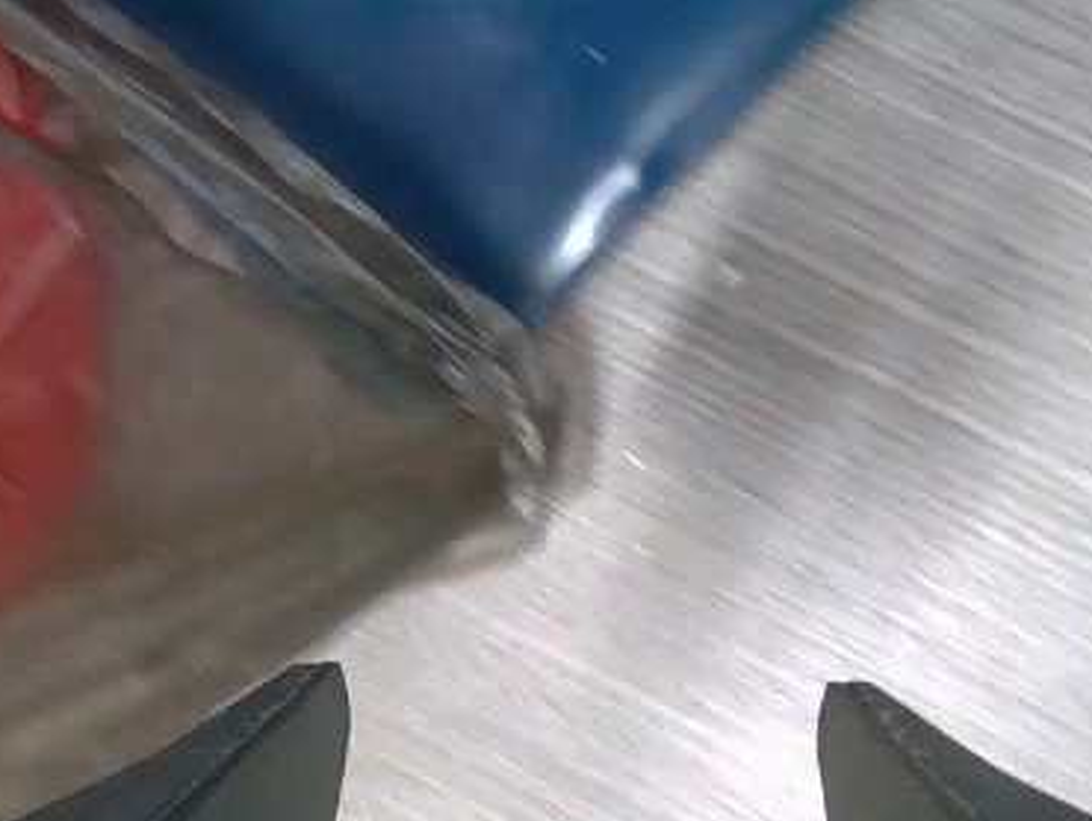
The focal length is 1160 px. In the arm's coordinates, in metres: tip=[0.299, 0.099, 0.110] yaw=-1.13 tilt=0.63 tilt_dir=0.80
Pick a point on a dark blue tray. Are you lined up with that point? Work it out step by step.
Dark blue tray: at (523, 33)
Spot straight below the gripper: (701, 522)
Gap right in the image: about -0.037 m
Gap up in the image: about 0.094 m
Image right, in the arm's axes = (cos(yaw), sin(yaw)) = (cos(-1.13), sin(-1.13)) = (0.427, -0.904)
Image up, in the arm's axes = (-sin(yaw), cos(yaw)) = (0.904, 0.427)
Move = gap right * image right + gap up * image up = -0.037 * (0.427, -0.904) + 0.094 * (0.904, 0.427) = (0.069, 0.074) m
Target = tip + move = (0.299, 0.099) + (0.069, 0.074) = (0.368, 0.173) m
Length of the move = sqrt(0.069^2 + 0.074^2) = 0.101 m
Lined up (within 0.02 m)? 0.101 >= 0.02, so no
